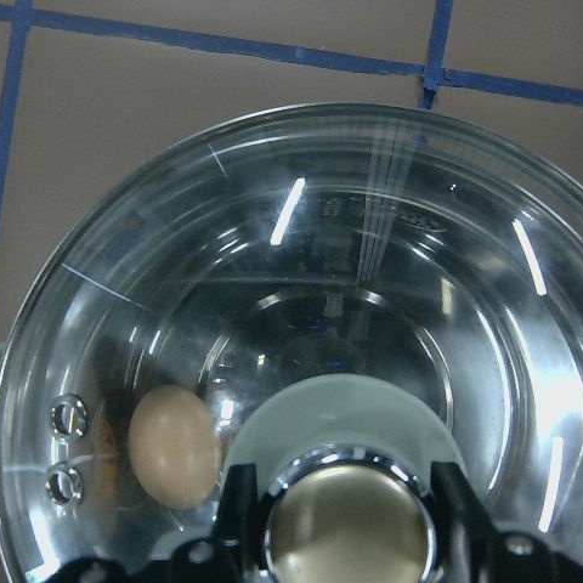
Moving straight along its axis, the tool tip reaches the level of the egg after 0.074 metres.
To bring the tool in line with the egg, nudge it left.
